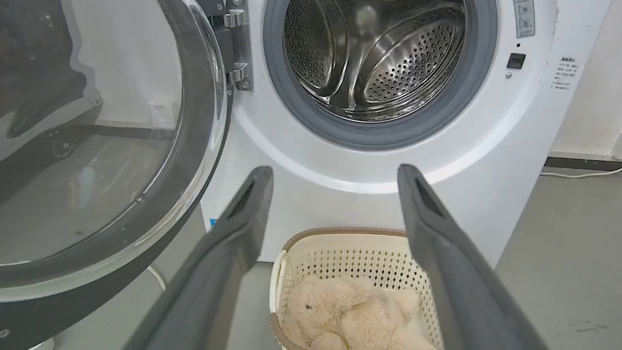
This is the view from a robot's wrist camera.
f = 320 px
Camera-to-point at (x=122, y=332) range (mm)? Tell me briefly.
I'd say 607 millimetres.
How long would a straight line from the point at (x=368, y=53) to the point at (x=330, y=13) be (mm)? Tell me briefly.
It comes to 136 millimetres.
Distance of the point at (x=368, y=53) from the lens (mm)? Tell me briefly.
Somewhere near 789 millimetres.
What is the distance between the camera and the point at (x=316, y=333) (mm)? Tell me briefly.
The camera is 502 millimetres from the point at (x=316, y=333).
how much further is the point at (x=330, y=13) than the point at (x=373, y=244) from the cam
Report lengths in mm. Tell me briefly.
Around 120 millimetres deeper.
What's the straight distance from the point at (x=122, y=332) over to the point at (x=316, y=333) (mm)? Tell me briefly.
That's roughly 365 millimetres.
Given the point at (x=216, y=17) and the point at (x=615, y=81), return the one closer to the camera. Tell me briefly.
The point at (x=216, y=17) is in front.
